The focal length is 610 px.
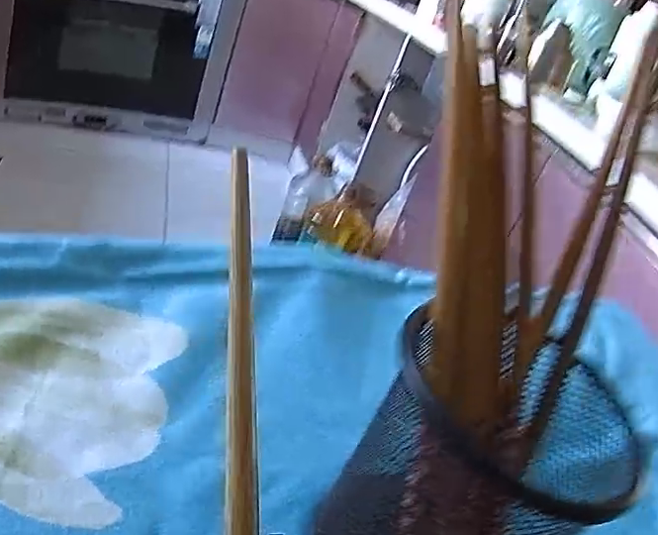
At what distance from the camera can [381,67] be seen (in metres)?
1.829

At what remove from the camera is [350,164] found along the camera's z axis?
1897mm

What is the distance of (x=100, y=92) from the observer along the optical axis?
2.176 meters

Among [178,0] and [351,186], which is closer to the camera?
[351,186]

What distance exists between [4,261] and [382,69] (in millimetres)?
1704

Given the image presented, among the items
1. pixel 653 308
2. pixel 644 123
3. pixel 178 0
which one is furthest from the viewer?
pixel 178 0

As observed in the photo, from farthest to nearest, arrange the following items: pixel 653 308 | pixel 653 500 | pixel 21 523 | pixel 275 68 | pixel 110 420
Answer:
pixel 275 68 > pixel 653 308 > pixel 653 500 > pixel 110 420 > pixel 21 523

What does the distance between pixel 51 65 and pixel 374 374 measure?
220.7cm

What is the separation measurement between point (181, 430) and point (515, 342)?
0.134 meters

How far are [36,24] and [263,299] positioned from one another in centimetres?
212.9

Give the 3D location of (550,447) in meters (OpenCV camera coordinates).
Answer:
(0.083, 0.062, 0.207)

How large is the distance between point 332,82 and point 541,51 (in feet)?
3.559

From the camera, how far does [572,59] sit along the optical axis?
124.8 centimetres

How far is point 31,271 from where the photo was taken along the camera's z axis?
27.4cm

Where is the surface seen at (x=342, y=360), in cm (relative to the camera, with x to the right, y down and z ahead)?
(0.7, 4.7, 30.8)

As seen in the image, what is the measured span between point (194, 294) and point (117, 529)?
14.5cm

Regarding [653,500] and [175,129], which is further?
[175,129]

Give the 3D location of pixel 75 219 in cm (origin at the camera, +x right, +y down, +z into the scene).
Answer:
(-72.9, -16.2, 167.9)

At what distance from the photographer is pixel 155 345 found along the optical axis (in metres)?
0.270

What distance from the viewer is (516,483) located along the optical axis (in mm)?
138

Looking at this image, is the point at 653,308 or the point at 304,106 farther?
the point at 304,106

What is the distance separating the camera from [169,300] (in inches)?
11.77

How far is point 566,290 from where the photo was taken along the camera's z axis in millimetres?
202
